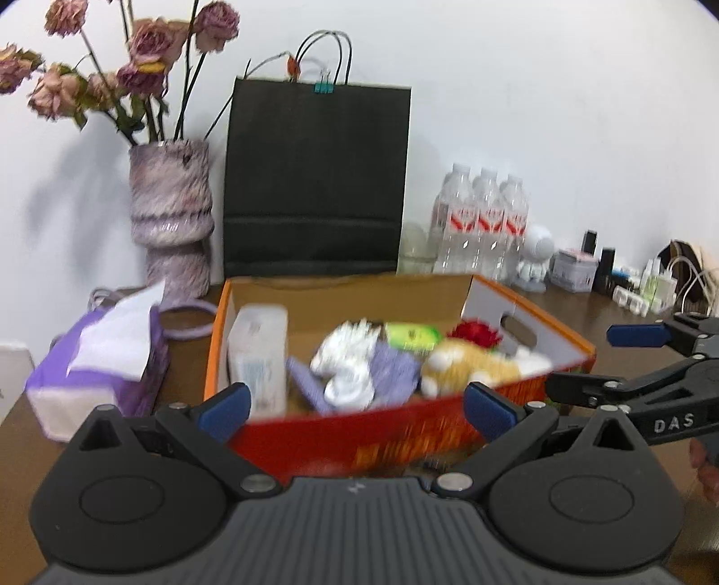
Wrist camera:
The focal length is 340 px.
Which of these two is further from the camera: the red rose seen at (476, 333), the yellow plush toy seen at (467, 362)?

Farther: the red rose

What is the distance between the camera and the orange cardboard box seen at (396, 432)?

Looks like 0.201 meters.

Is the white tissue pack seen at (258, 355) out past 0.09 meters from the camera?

Yes

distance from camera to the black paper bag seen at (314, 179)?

Close to 0.431 meters.

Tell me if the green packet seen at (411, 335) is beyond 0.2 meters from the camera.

Yes

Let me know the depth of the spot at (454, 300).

Estimated at 0.452 meters.

